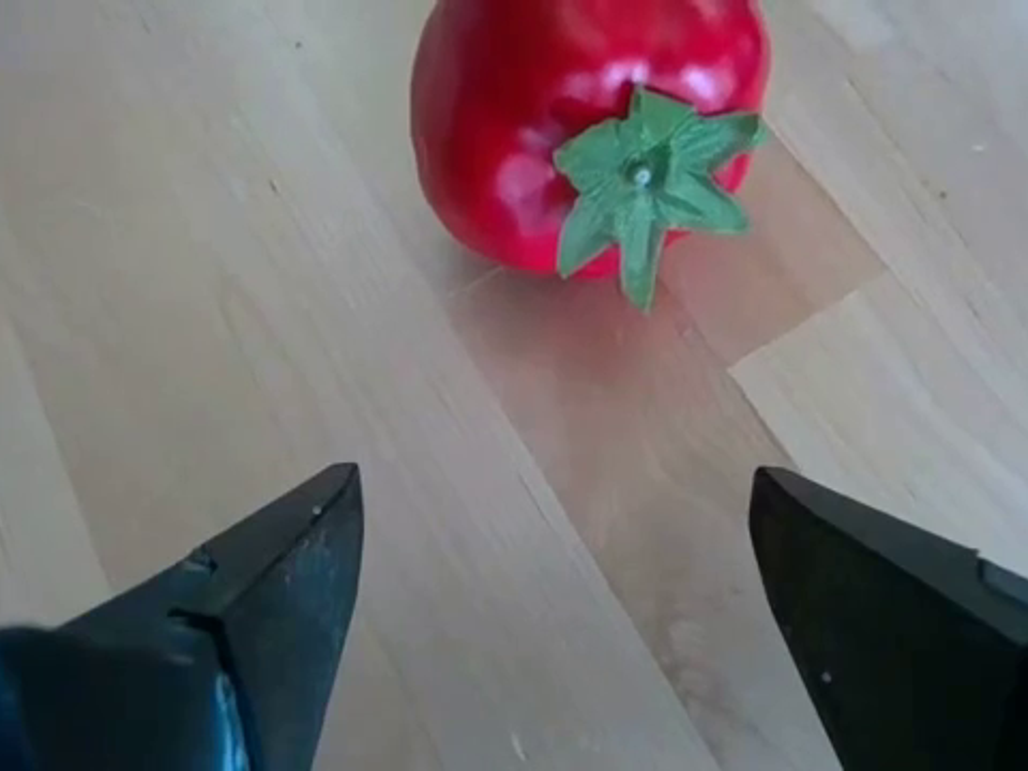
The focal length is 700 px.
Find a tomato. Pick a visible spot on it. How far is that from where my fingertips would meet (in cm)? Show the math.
Where the fingertips would meet: pixel (569, 506), depth ≈ 10.9 cm
Tomato: pixel (590, 97), depth ≈ 12.0 cm
Forward = object depth - fingertip depth = 12.0 - 10.9 = 1.1 cm
Right of the fingertips ≈ 0.5 cm
Down from the fingertips ≈ -6.8 cm
Straight-line distance = √(forward² + right² + down²) = √(1.1² + 0.5² + (-6.8)²) = 6.9 cm
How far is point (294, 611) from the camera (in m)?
0.074
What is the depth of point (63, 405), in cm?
16.3
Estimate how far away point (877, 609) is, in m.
0.080
